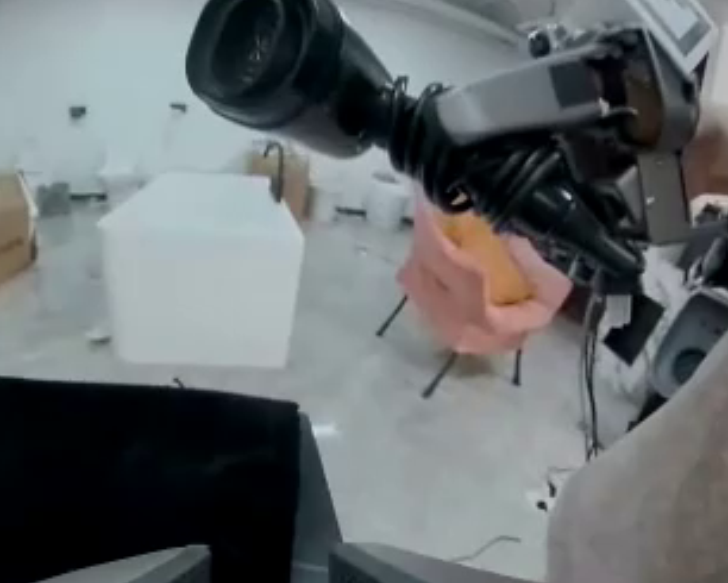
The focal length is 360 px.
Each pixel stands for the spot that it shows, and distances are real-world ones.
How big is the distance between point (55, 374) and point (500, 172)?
1585mm

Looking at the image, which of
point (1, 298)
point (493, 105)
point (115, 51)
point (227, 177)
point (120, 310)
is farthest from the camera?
point (115, 51)

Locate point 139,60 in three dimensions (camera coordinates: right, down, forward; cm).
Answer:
(-221.6, -264.6, 323.1)

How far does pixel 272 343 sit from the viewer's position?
1.484 metres

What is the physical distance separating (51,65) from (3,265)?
2.947m

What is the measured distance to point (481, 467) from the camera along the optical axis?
4.393 feet

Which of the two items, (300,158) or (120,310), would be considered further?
(300,158)

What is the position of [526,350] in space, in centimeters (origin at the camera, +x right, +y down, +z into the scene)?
(111.6, 36.9, 245.3)

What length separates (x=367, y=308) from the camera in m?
2.353

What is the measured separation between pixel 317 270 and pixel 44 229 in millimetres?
2487

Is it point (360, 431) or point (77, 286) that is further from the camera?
point (77, 286)

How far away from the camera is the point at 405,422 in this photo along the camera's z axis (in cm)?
145.4

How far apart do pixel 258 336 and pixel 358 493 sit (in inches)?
29.37

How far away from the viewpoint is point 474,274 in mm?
1531

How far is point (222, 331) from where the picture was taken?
137.2 centimetres

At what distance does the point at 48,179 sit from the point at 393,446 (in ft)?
14.536

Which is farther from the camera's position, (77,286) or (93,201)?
(93,201)

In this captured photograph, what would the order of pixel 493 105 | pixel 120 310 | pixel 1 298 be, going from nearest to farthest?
pixel 493 105, pixel 120 310, pixel 1 298

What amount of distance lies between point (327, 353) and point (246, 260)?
678 mm

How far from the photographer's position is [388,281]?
113.71 inches

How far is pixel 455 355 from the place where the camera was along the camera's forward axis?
205.5cm

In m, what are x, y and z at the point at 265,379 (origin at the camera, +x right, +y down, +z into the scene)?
(-0.406, 0.365, 1.440)

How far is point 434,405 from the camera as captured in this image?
63.68 inches
